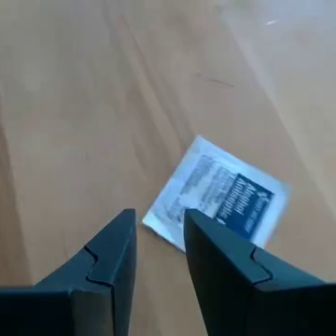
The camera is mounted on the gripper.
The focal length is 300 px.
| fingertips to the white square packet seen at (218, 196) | 1.6 in |
